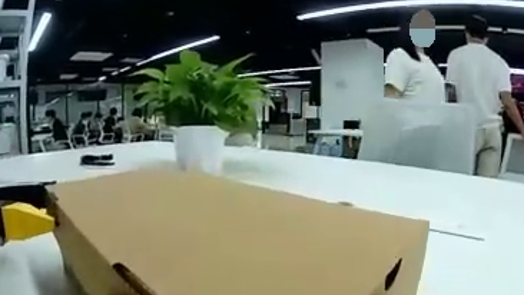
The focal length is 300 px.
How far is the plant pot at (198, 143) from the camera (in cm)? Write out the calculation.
True size ≈ 13.2 cm
Edge pixels: (175, 150), (222, 150)
Size in the image = 222 − 175 = 47 px
Distance = focal length × true size ÷ size in the image = 300 × 13.2 ÷ 47 = 84.3 cm
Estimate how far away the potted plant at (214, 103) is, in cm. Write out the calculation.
True size ≈ 26.8 cm
Edge pixels: (171, 125), (259, 81)
Size in the image = √((259 − 171)² + (125 − 81)²) = 98 px
Distance = focal length × true size ÷ size in the image = 300 × 26.8 ÷ 98 = 82.0 cm
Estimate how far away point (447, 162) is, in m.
0.867
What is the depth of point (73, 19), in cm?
377.3
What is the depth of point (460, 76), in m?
1.597
